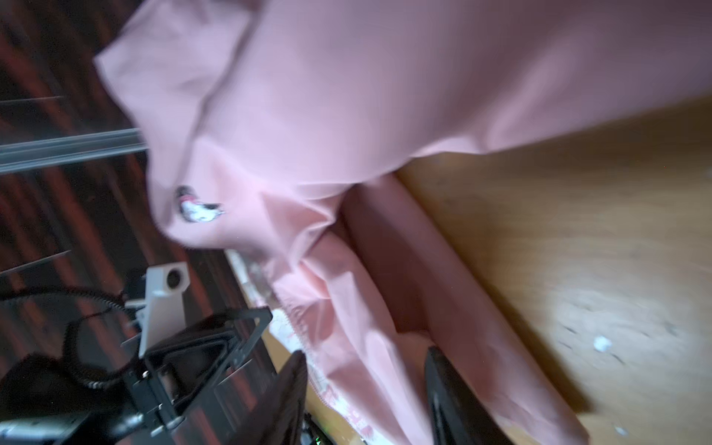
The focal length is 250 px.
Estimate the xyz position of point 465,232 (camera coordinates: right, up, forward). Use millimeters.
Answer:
(57, -7, 139)

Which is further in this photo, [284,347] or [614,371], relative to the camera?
[284,347]

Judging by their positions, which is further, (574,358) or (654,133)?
(574,358)

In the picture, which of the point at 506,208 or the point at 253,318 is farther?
the point at 253,318

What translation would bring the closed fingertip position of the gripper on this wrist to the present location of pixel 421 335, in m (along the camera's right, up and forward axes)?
(0.036, -0.015, 0.056)

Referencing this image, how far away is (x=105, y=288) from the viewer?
0.582m

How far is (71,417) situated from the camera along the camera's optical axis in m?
0.227

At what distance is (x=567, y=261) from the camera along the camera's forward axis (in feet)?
0.356

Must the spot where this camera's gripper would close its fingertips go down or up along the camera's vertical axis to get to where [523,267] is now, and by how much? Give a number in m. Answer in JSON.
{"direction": "up", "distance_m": 0.028}

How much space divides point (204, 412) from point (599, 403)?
0.901 m

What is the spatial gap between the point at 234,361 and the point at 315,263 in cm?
18.4

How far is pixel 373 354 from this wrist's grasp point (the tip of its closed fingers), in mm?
56

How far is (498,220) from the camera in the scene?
123mm

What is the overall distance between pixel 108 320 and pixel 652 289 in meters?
0.880

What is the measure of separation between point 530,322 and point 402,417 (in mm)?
86

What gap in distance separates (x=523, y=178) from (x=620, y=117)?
0.034m

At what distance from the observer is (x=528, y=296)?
12.6 centimetres

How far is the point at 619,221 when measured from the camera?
92mm

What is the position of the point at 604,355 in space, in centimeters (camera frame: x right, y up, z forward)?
(10.8, -5.7, 11.1)

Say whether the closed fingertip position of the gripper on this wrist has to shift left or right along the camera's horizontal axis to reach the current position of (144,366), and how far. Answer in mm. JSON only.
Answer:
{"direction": "left", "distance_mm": 204}

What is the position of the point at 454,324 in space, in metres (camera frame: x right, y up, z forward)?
(0.054, -0.058, 0.147)

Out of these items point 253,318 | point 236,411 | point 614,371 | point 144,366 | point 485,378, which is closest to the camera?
point 236,411

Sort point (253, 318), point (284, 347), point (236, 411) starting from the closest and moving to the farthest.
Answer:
1. point (236, 411)
2. point (253, 318)
3. point (284, 347)

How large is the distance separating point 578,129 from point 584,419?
138 millimetres

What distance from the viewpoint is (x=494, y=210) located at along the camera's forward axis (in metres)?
0.123

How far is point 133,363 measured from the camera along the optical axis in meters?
0.239

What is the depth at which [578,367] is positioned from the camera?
0.396 feet
